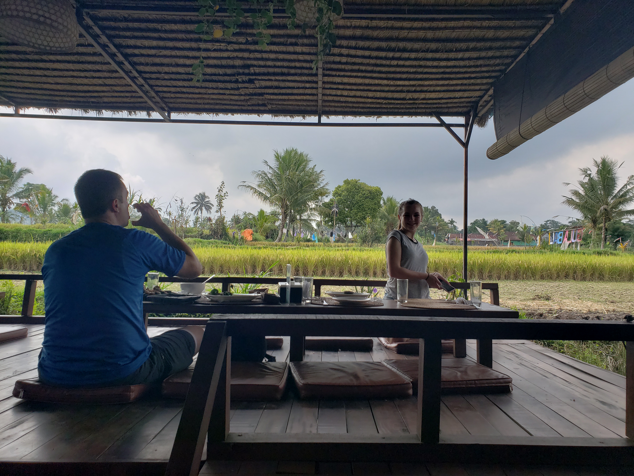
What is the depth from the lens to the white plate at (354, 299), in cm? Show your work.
Opposite edges: (333, 299), (370, 299)
Actual size across the line of sight ≈ 19.2 cm
Size in pixels = 370 − 333 = 37 px
Focal length ≈ 340 px
Distance from the camera = focal length × actual size / size in pixels = 340 × 19.2 / 37 = 176.4 cm
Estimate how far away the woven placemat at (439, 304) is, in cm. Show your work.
Opposite edges: (401, 303), (476, 307)
Actual size across the line of sight ≈ 38.3 cm
Size in pixels = √((476 − 401)² + (307 − 303)²) = 75 px
Distance from the camera = focal length × actual size / size in pixels = 340 × 38.3 / 75 = 173.6 cm
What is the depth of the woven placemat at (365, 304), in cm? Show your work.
Opposite edges: (310, 300), (383, 303)
Actual size across the line of sight ≈ 36.6 cm
Size in pixels = √((383 − 310)² + (303 − 300)²) = 73 px
Distance from the camera = focal length × actual size / size in pixels = 340 × 36.6 / 73 = 170.5 cm
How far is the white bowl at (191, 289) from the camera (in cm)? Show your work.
Opposite edges: (180, 288), (204, 288)
Actual size across the line of sight ≈ 14.2 cm
Size in pixels = 204 − 180 = 24 px
Distance from the camera = focal length × actual size / size in pixels = 340 × 14.2 / 24 = 201.2 cm
